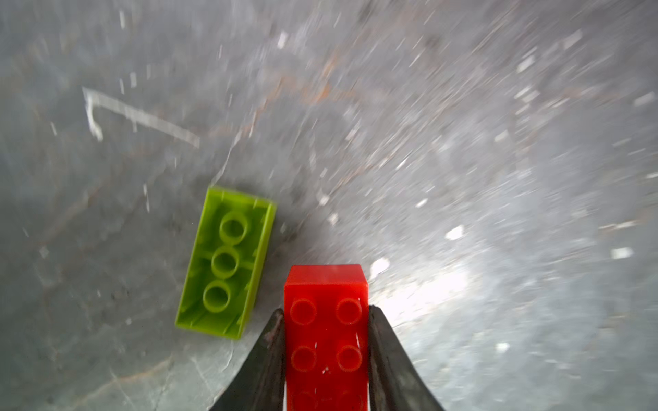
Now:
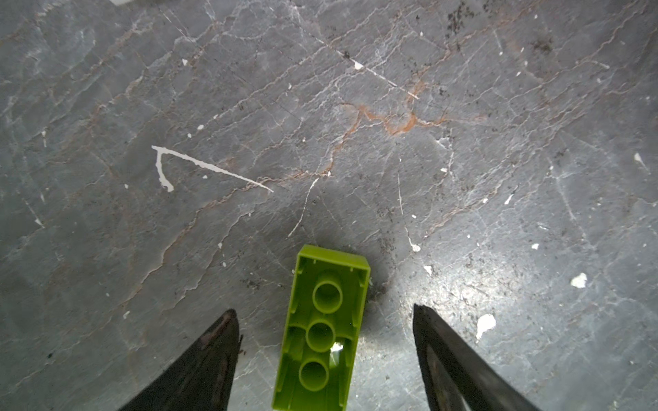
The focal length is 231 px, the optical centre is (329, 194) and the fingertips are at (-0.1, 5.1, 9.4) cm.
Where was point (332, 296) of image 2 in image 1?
[237, 230]
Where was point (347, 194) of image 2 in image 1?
[267, 150]
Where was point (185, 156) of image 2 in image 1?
[116, 107]
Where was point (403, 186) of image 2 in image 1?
[315, 146]
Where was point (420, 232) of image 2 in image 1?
[328, 187]
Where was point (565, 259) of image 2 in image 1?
[444, 215]
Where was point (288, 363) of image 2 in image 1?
[193, 287]
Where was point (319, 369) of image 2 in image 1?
[222, 293]
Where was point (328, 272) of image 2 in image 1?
[234, 210]
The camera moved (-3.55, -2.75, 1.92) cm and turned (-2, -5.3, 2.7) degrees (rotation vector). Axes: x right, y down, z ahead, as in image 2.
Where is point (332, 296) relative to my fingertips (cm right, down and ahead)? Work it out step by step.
In image 1: (237, 230)
Lens distortion: small
Corrected for the turn = (237, 230) rotated by (2, 5.3, -2.7) degrees = (263, 224)
Parallax in y = 224 − 296 = -72 px
Pixels from centre = 224 − 194 = 30 px
Depth = (focal length × move down − pixels from centre × move ahead) ÷ parallax = (231 × (-2.75) − 30 × 1.92) ÷ (-72) = (-635.25 − 57.6) ÷ (-72) = -692.85 ÷ (-72) = 9.6 cm
Right of the camera ≈ 0.2 cm
Down from the camera ≈ 4.0 cm
Offset = (right, down, depth) − fingertips = (0.2, 4.0, 9.6) − (-0.1, 5.1, 9.4) = (0.3, -1.1, 0.2) cm
Between the fingers? maybe
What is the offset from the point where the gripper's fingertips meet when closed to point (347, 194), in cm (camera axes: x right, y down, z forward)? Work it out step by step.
In image 1: (267, 150)
Lens distortion: small
Corrected for the turn = (267, 150) rotated by (2, 5.3, -2.7) degrees = (287, 145)
Parallax in x = 287 − 347 = -60 px
Pixels from centre = 287 − 329 = -42 px
Depth = (focal length × move right − pixels from centre × move ahead) ÷ parallax = (231 × (-3.55) − (-42) × 1.92) ÷ (-60) = (-820.05 − (-80.64)) ÷ (-60) = -739.41 ÷ (-60) = 12.3 cm
Right of the camera = (x − centre x) × depth ÷ focal length = (347 − 329) × 12.3 ÷ 231 = 1.0 cm
Down from the camera = (y − centre y) × depth ÷ focal length = (194 − 194) × 12.3 ÷ 231 = 0.0 cm
Offset = (right, down, depth) − fingertips = (1.0, 0.0, 12.3) − (-0.1, 5.1, 9.4) = (1.1, -5.1, 2.9) cm
Between the fingers? no
